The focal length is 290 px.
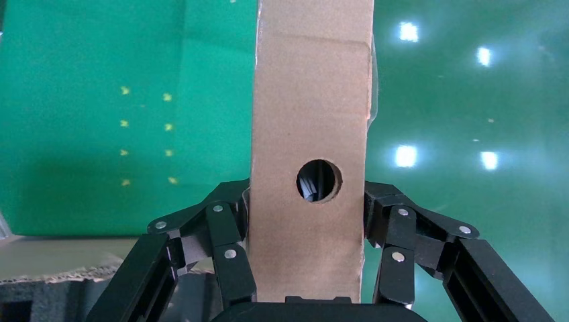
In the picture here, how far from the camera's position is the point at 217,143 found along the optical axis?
1.854 ft

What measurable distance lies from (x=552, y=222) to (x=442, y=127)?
0.46m

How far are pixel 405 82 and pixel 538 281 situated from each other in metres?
0.68

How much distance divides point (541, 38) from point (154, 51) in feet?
3.48

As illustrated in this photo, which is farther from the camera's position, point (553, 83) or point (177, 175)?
point (553, 83)

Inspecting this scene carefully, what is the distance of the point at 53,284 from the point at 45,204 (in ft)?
0.42

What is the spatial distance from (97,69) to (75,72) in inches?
1.31

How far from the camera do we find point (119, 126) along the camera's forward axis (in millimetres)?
505

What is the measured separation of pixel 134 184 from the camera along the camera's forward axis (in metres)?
0.51

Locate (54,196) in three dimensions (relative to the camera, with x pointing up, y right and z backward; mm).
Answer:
(-53, -374, -466)

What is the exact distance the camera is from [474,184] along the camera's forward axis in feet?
2.49

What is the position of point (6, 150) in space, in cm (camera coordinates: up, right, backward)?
(2.1, -43.3, -44.9)

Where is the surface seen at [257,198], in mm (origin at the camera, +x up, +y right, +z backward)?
(-15, -12, -123)

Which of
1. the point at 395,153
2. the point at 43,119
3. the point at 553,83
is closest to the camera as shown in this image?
the point at 43,119

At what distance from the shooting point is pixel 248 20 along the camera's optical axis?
60.6 cm

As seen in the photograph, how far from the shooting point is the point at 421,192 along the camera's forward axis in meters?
0.71

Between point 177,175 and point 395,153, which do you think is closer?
point 177,175

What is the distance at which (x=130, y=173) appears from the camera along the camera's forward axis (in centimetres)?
50.7

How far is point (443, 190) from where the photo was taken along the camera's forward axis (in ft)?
2.40

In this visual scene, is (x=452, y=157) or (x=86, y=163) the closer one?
(x=86, y=163)

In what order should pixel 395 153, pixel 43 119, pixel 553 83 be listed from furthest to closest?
pixel 553 83 → pixel 395 153 → pixel 43 119

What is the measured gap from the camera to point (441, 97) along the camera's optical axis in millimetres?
745
